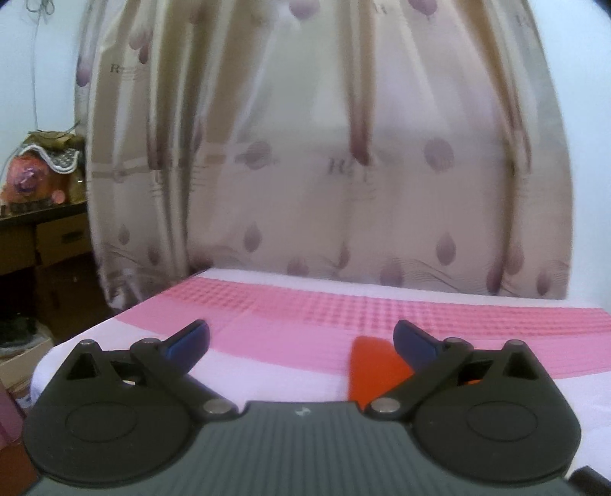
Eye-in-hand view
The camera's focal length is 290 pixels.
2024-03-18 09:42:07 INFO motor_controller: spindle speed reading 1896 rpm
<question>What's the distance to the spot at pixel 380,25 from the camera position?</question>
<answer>538 millimeters</answer>
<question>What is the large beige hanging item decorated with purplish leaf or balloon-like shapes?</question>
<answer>It is a curtain.</answer>
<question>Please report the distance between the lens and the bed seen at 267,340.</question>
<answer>451 millimeters</answer>
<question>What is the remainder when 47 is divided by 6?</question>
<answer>The remainder is 5.</answer>
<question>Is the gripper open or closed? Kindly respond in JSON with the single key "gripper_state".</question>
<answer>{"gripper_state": "open"}</answer>
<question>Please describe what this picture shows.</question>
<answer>A two-fingered gripper faces a bed with a pink and white cover, with a long patterned curtain behind it and a wooden piece of furniture holding various items at the left.</answer>
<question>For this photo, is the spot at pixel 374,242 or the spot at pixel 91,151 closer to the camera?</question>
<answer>the spot at pixel 374,242</answer>
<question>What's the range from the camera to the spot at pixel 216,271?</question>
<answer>804 millimeters</answer>
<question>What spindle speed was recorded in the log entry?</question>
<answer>1896 rpm</answer>
